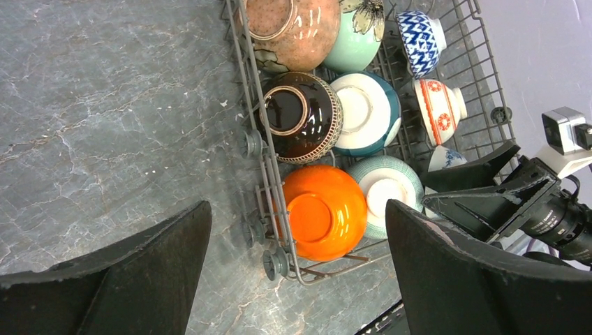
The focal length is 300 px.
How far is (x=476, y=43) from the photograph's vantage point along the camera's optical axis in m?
0.673

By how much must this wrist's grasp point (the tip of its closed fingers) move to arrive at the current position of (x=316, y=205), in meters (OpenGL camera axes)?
(0.019, -0.020, -0.168)

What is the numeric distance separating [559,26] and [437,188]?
460mm

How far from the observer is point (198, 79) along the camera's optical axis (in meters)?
0.370

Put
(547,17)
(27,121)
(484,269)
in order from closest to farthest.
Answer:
(484,269)
(27,121)
(547,17)

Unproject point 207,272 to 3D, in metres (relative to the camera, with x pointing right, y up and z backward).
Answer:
(-0.105, -0.118, -0.339)

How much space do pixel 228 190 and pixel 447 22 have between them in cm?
59.6

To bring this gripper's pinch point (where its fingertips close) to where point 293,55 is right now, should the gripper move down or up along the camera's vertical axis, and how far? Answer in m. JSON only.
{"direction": "up", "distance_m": 0.144}

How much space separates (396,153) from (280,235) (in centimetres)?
27.1

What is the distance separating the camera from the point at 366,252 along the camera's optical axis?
1.452 ft

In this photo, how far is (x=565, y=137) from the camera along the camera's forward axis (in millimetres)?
304

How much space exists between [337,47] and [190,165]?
0.224m

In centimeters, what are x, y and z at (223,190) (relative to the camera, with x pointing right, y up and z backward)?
(-9.3, -2.7, -36.2)

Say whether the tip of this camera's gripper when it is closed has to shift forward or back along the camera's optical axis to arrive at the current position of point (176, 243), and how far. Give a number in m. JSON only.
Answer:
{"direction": "back", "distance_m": 0.043}

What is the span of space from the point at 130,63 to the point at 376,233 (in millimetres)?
347

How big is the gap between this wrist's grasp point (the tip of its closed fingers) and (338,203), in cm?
17.7

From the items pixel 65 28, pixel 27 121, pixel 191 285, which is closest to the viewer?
pixel 191 285

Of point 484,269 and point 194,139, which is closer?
point 484,269

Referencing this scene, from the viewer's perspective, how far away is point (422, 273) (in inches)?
4.07

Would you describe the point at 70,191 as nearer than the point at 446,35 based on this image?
Yes

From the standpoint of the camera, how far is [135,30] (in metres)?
0.345

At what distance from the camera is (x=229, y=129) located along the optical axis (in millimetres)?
378

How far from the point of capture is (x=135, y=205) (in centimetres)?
31.7

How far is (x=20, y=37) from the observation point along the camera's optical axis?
0.295m

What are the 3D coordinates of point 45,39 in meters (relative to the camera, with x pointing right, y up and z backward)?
(-0.259, 0.131, -0.303)

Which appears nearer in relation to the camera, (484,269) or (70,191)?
(484,269)

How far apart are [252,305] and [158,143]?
0.217 m
